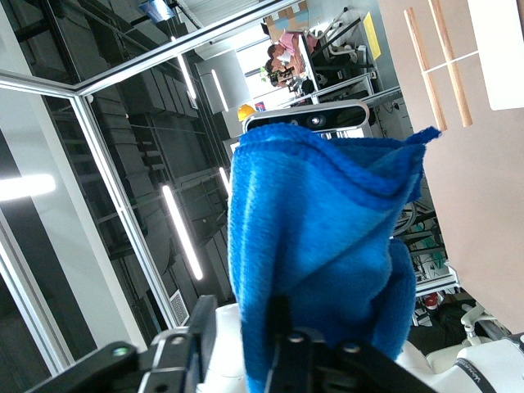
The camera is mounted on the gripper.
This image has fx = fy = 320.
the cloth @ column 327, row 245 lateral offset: 0.035 m right
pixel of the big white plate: not found
